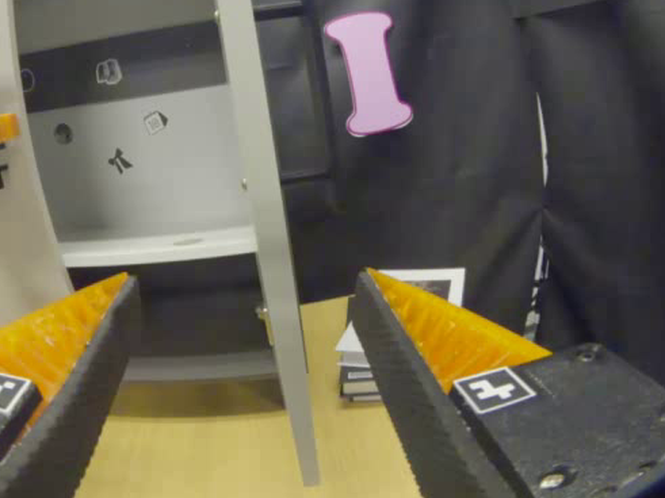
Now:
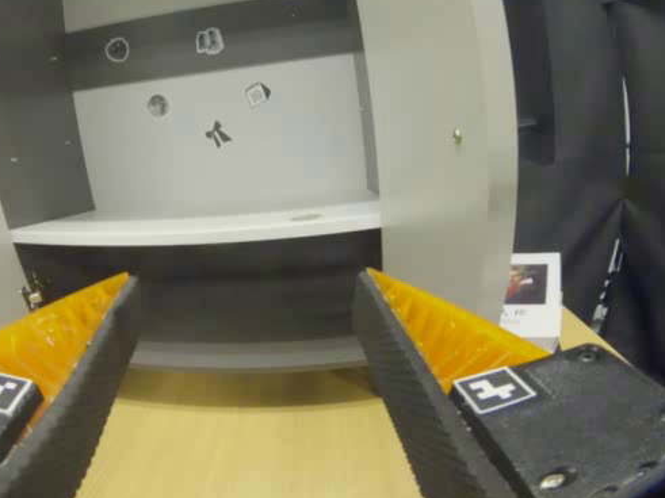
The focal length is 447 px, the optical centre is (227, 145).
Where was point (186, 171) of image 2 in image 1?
[89, 196]
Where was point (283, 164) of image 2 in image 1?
[182, 188]
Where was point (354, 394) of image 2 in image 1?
[258, 405]
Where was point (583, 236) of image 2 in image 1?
[502, 247]
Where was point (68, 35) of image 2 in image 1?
out of view
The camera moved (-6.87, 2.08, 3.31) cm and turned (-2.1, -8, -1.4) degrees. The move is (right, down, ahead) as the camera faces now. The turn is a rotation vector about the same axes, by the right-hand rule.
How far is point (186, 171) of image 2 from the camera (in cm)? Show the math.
In image 1: (89, 196)
Lens distortion: too large to triangulate
Estimated depth ≈ 80.3 cm
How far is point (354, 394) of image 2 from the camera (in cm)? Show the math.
In image 1: (258, 405)
Lens distortion: too large to triangulate
Estimated depth ≈ 56.1 cm
